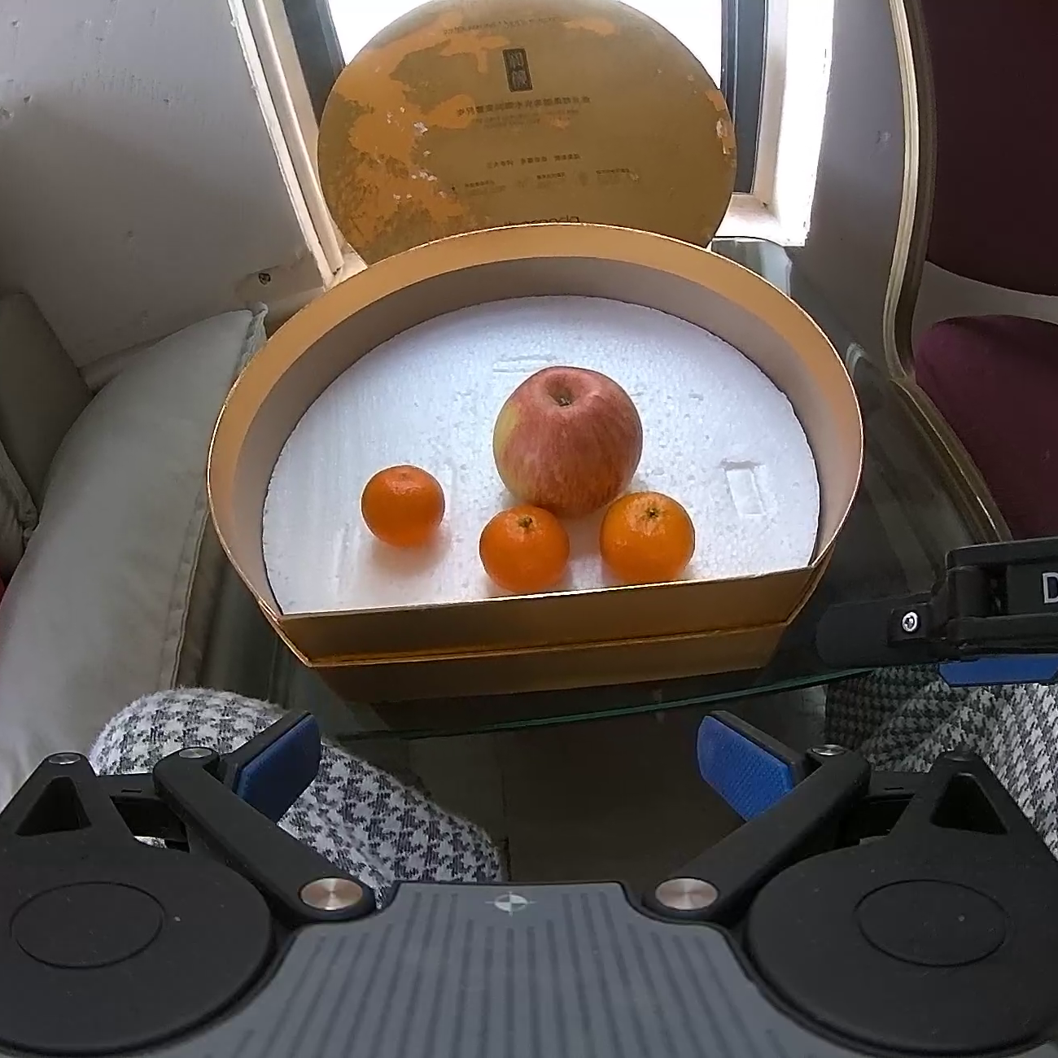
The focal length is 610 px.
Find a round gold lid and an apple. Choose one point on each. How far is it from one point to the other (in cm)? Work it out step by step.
Round gold lid: at (475, 115), depth ≈ 40.3 cm
Apple: at (566, 439), depth ≈ 28.7 cm
Difference in the image plane ≈ 32.1 cm
Depth difference = 40.3 - 28.7 = 11.6 cm
Total distance = √(difference in the image plane² + depth difference²) = √(32.1² + 11.6²) = 34.1 cm
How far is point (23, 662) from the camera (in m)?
0.331
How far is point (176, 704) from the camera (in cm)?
20.9
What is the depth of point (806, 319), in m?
0.315
